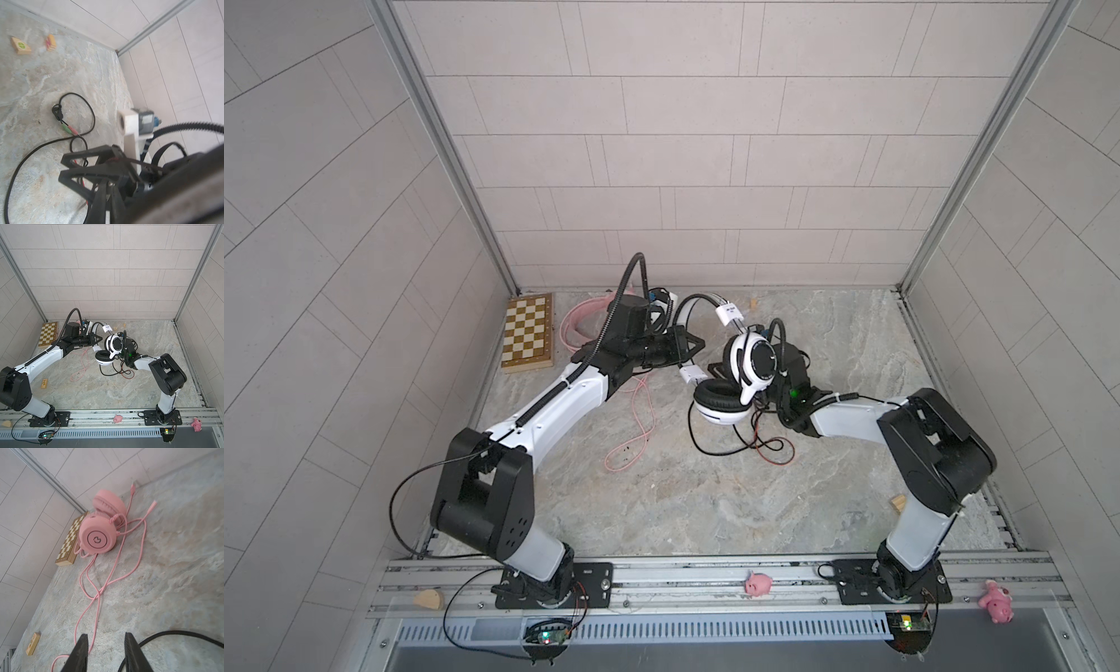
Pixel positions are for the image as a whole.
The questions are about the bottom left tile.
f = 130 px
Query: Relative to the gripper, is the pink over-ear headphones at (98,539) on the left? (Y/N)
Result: Y
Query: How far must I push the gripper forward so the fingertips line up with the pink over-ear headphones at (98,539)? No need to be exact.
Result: 26 cm
